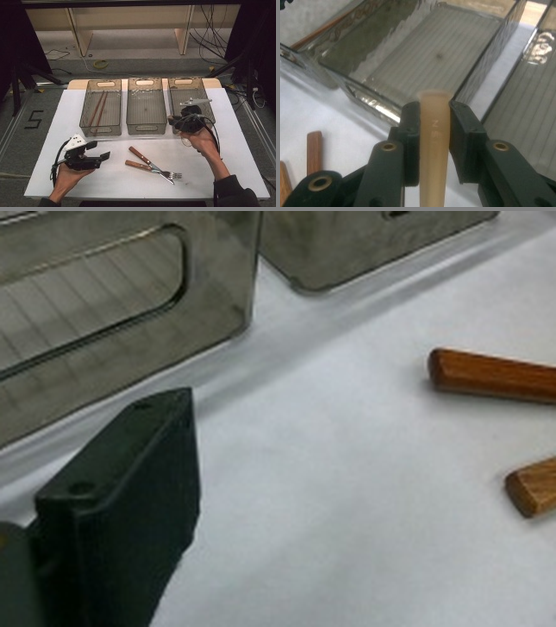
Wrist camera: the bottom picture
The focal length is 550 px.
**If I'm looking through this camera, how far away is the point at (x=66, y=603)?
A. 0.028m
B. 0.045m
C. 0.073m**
C.

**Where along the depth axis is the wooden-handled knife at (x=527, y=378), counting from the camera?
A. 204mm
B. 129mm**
A.

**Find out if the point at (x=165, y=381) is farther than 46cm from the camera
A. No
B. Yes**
A.

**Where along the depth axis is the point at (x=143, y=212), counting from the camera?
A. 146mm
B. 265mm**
A.

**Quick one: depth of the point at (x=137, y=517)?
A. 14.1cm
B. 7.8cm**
B.

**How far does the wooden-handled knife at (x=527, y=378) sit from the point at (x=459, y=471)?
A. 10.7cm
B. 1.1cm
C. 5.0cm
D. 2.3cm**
C.

